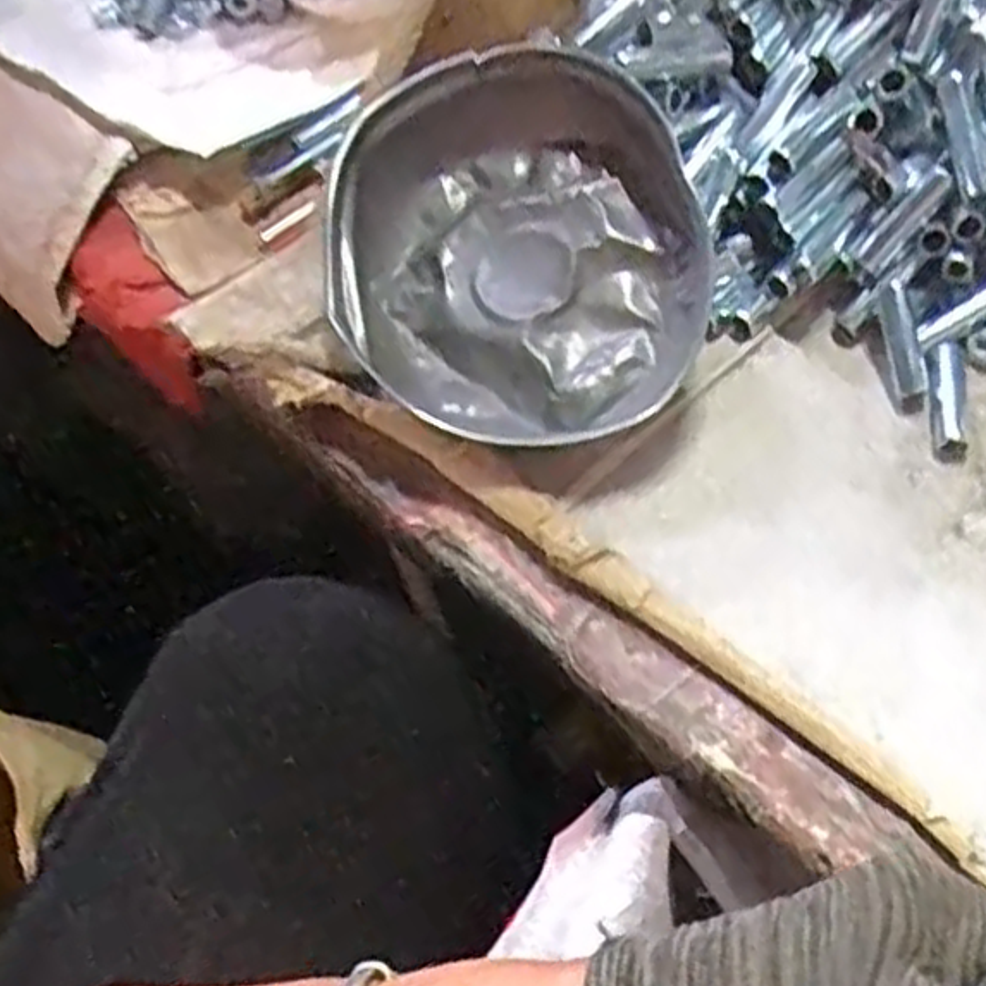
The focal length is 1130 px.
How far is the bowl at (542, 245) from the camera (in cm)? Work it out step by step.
Edge pixels: (520, 42), (517, 448)
Real size ≈ 14.8 cm
Size in the image = √((520 - 517)² + (448 - 42)²) = 406 px
Depth = focal length × real size / size in the image = 1130 × 14.8 / 406 = 41.2 cm
